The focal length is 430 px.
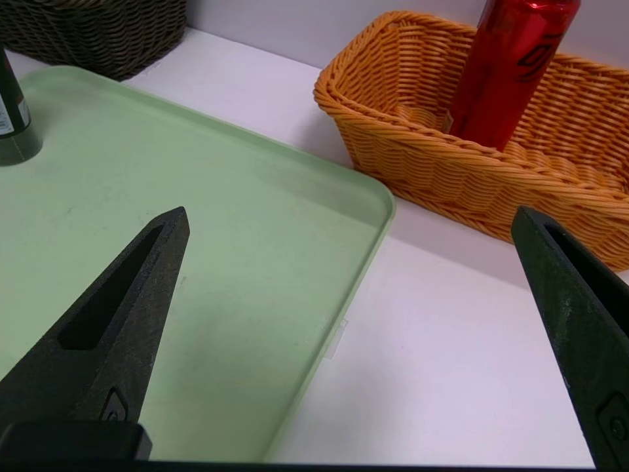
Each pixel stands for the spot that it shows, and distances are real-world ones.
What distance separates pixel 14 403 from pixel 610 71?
446mm

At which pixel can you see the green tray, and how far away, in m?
(86, 216), 0.314 m

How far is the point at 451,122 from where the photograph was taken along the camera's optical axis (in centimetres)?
35.0

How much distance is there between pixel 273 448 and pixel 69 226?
0.21 metres

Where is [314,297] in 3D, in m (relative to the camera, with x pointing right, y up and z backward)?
(0.000, -0.041, -0.285)

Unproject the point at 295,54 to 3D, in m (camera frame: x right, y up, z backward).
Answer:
(-0.023, 0.213, -0.499)

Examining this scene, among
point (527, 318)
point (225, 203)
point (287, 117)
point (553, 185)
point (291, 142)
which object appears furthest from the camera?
point (287, 117)

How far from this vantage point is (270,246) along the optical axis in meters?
0.31

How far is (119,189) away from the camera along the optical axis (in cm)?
33.6

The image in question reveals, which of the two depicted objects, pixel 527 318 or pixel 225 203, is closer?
pixel 527 318

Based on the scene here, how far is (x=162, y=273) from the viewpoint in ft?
0.33

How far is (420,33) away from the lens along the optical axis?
0.40m

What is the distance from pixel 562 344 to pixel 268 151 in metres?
0.32

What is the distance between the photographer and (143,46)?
0.44 m

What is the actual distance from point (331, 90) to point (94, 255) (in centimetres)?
20.1

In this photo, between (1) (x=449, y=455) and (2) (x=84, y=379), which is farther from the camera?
(1) (x=449, y=455)

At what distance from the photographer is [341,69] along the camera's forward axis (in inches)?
12.58

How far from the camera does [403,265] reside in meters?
0.31

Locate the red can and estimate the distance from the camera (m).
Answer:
[508, 65], 0.295 m
